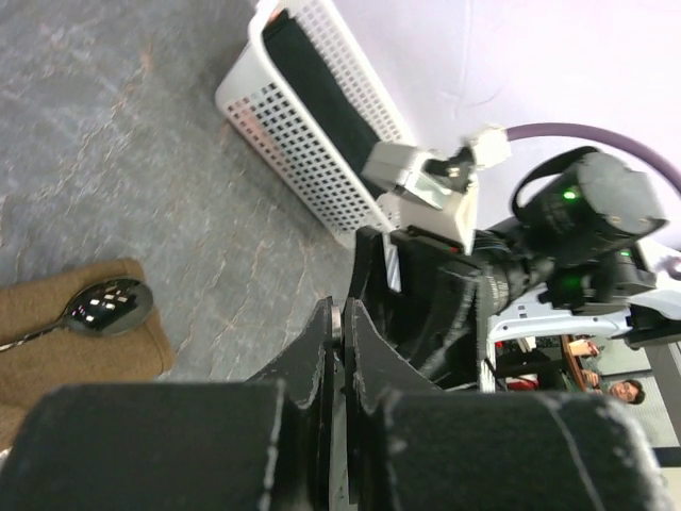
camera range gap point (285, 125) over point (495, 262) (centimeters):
17
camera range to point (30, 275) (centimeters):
27
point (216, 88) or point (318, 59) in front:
point (216, 88)
